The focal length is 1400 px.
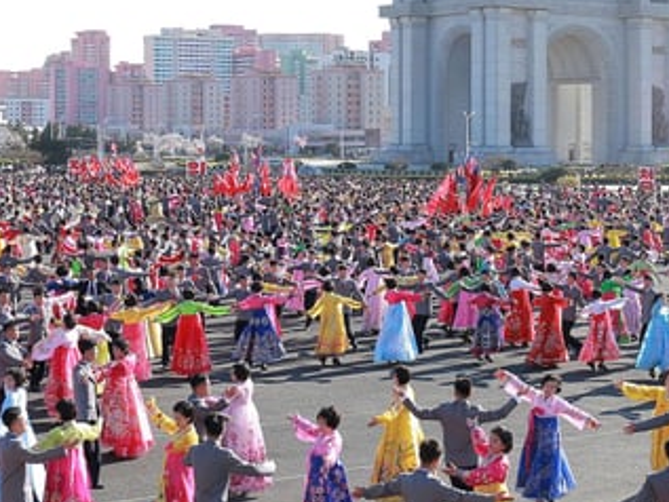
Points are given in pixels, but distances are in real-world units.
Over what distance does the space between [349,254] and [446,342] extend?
4308mm

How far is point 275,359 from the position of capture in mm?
20741

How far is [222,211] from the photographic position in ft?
134

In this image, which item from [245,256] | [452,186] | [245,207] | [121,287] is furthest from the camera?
[245,207]

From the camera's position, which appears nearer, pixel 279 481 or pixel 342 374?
pixel 279 481

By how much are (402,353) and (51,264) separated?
857 cm

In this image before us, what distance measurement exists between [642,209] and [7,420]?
34.1 metres

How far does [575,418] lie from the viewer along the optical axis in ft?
36.6

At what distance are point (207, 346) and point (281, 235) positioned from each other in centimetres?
1124

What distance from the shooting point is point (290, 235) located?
33.2 meters

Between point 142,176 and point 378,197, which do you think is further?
point 142,176

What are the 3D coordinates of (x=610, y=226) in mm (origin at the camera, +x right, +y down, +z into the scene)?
(6798, -597, 34169)

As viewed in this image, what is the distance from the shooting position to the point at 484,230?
3283cm

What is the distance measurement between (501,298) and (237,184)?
25994 mm

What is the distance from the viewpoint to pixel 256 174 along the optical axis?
55.7 m

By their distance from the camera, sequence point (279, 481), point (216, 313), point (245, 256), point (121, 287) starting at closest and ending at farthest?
point (279, 481) < point (216, 313) < point (121, 287) < point (245, 256)

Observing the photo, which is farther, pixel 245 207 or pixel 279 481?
pixel 245 207

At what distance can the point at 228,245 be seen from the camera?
2862cm

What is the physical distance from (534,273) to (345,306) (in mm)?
3305

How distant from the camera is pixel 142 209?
42.2m

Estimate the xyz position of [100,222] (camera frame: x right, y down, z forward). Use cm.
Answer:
(-575, -70, 3502)

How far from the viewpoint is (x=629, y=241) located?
3067 centimetres

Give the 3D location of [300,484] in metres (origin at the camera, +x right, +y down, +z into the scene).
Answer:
(-0.32, 2.23, 13.48)
